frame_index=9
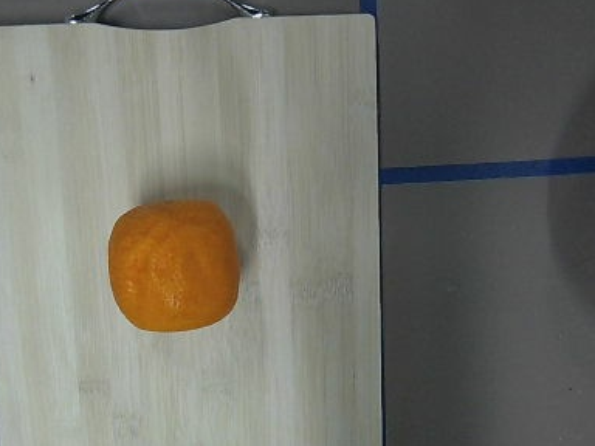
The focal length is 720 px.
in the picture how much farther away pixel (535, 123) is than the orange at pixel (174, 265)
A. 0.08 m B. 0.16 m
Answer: A. 0.08 m
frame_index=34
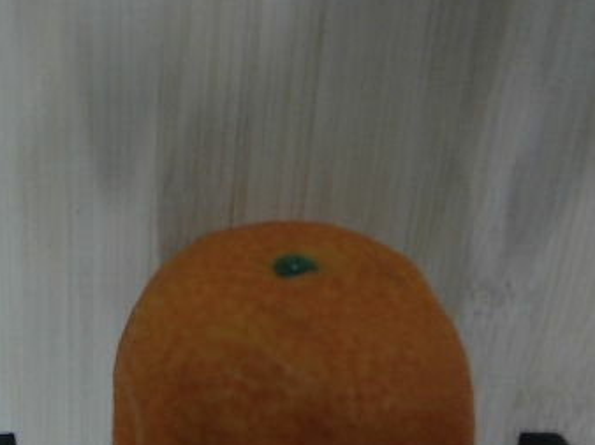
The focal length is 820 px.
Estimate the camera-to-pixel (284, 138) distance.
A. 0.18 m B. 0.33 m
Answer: A. 0.18 m
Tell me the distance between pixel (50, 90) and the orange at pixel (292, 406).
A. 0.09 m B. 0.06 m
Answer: A. 0.09 m
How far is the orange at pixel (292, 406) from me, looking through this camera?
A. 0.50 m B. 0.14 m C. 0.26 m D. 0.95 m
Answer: B. 0.14 m
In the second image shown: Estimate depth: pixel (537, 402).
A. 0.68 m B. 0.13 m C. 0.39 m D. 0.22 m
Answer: D. 0.22 m
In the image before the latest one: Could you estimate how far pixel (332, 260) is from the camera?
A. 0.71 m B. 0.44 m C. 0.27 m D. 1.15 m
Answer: B. 0.44 m
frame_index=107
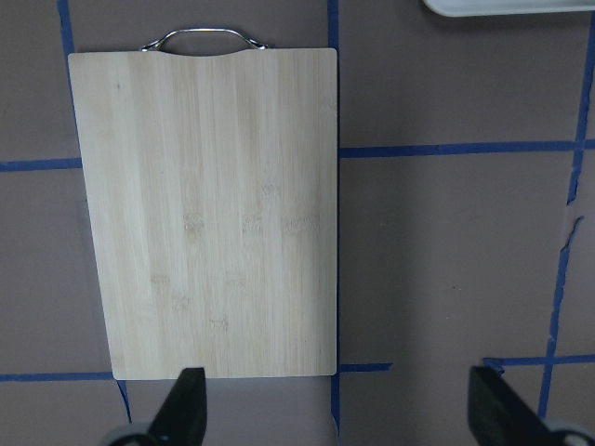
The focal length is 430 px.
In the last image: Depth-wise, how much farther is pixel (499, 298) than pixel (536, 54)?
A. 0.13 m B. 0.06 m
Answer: B. 0.06 m
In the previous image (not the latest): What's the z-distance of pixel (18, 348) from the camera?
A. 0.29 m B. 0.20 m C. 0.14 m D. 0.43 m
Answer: B. 0.20 m
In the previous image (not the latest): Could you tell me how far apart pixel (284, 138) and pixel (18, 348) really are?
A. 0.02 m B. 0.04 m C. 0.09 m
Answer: C. 0.09 m
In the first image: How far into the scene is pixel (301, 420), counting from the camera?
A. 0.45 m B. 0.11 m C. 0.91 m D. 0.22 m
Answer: A. 0.45 m
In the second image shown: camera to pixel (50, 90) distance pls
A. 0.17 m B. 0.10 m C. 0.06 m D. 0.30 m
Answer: A. 0.17 m
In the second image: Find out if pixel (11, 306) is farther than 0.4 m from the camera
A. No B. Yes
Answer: A. No
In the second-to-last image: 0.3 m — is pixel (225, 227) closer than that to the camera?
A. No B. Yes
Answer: B. Yes
